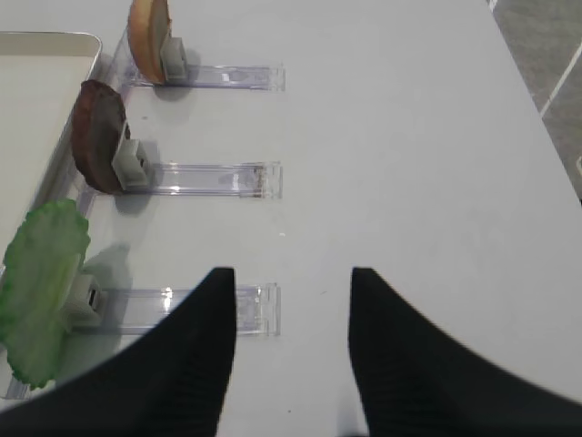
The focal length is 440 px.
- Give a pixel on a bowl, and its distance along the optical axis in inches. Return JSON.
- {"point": null, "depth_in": null}
